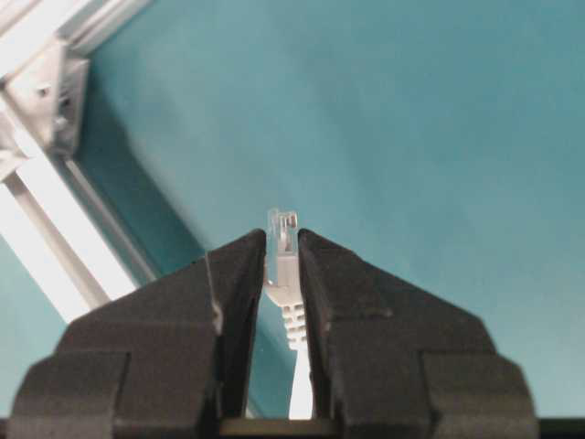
how far away is the surface at 574,85 from the camera in this shot
Tell me briefly. Close to 220 mm.
how far away is the surface at 264,68 from the camera in this shot
Tell me briefly. Estimated at 236 mm.
Between the surface at 183,164 and the surface at 515,69, what's the distance? Tell me briefly. Somewhere around 133 mm.
How far does the camera sit from the surface at 183,164? Tell me briefly. I'd say 239 mm.
